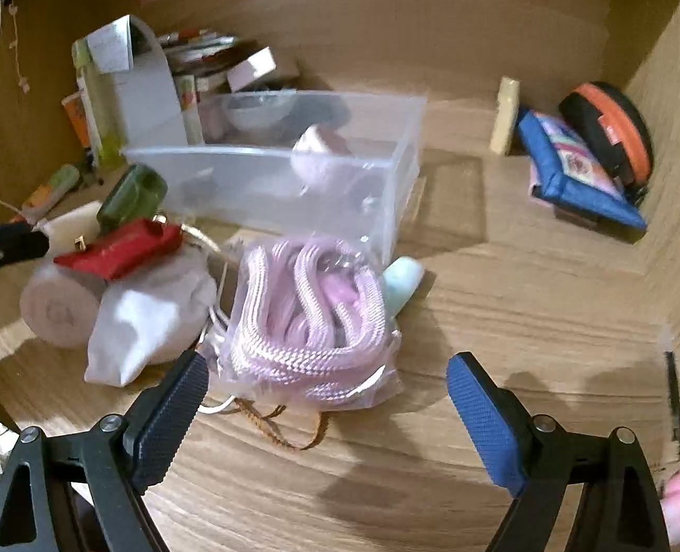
### The spot at pixel <237, 357> is how far from the camera?
[1] 5.2 in [2] 8.7 in
[1] 5.2 in

### Estimate the real-world distance between the blue pouch at <576, 169> and the spot at pixel <119, 400>.
[1] 47.1 in [2] 26.9 in [3] 15.3 in
[3] 15.3 in

### So is the white cloth bag at <147, 320> further from the camera than 4 in, would you say?
[1] Yes [2] No
[1] Yes

